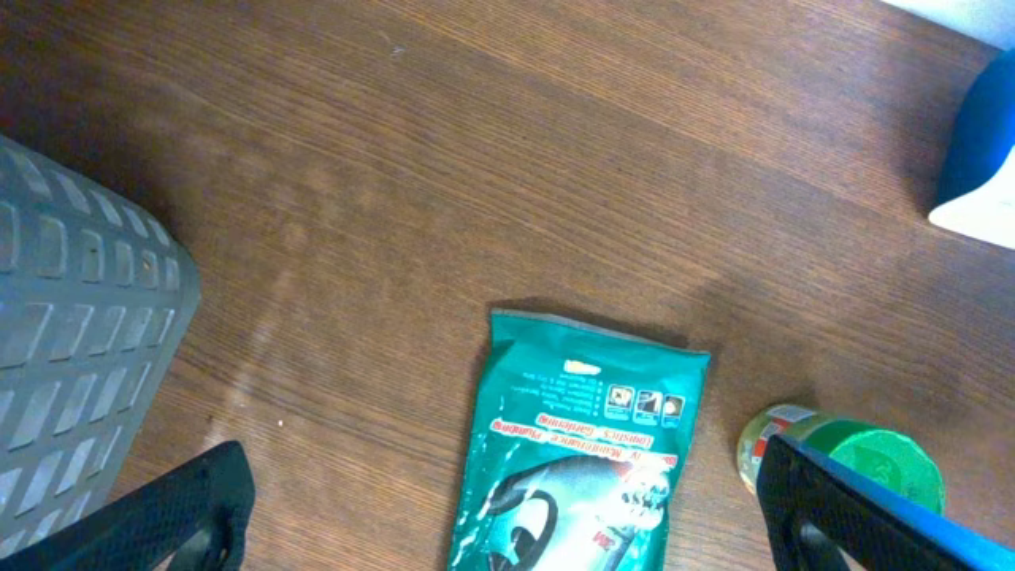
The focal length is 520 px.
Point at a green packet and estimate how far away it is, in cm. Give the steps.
Location: (590, 390)
Edge pixels: (471, 437), (678, 475)
Apparent span = √((678 − 471)² + (475 − 437)²) = 210 px
Actual span ≈ 12.9 cm
Depth = focal length × actual span / apparent span = 520 × 12.9 / 210 = 31.9 cm
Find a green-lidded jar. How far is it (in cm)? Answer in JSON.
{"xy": [876, 451], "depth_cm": 25.6}
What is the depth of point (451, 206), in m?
0.34
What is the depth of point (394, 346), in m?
0.33
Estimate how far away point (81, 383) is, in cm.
22.4
